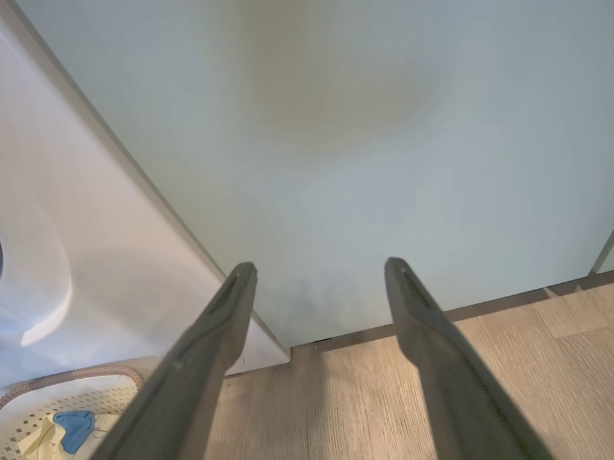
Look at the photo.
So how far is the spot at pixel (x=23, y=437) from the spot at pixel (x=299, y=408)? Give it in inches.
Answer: 16.6 inches
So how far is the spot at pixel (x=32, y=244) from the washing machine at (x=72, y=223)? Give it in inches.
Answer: 2.9 inches
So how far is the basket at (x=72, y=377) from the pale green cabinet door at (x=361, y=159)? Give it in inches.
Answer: 19.2 inches
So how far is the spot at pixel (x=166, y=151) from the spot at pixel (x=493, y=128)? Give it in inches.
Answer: 9.2 inches
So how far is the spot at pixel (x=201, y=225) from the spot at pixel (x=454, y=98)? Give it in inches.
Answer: 8.4 inches
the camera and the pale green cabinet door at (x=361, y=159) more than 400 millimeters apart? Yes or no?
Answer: no
